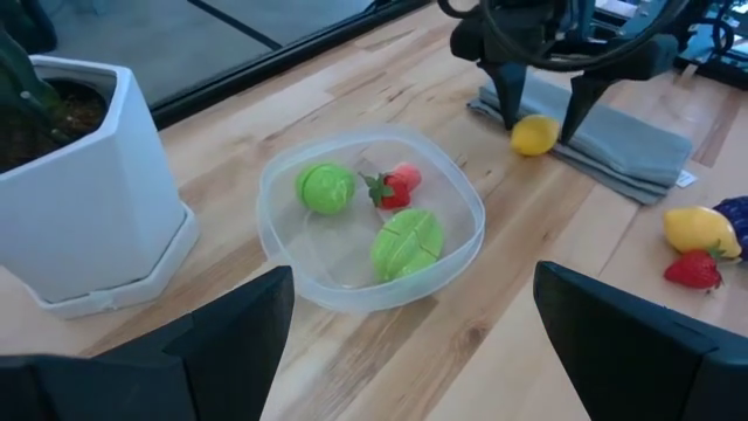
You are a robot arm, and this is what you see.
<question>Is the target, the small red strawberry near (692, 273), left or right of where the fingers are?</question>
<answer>Right.</answer>
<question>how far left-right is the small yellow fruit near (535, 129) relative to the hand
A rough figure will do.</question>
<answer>Right by 16 centimetres.</answer>
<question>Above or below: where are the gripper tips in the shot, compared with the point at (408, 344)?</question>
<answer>Above.</answer>
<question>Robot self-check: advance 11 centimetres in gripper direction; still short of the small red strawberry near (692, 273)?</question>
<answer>Yes.</answer>
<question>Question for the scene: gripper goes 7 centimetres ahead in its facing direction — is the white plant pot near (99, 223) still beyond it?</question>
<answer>Yes.</answer>
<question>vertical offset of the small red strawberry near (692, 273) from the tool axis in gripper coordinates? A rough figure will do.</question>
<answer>Down by 10 centimetres.</answer>
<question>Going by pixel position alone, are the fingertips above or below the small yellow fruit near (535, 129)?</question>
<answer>Below.</answer>
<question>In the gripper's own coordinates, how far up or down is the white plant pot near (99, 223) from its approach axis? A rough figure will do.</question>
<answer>Down by 3 centimetres.</answer>
